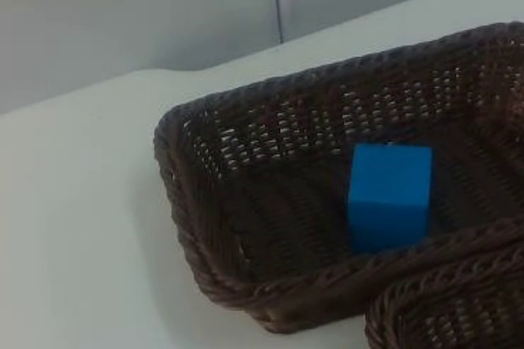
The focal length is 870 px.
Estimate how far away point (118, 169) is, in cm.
66.5
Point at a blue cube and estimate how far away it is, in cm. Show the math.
Location: (388, 207)
Edges: (348, 197), (428, 200)
Apparent size = √((428 − 348)² + (200 − 197)²) = 80 px
Actual size ≈ 4.8 cm
Depth = focal length × actual size ÷ apparent size = 870 × 4.8 ÷ 80 = 52.2 cm
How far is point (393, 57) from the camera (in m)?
0.617
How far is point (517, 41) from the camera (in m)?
0.623
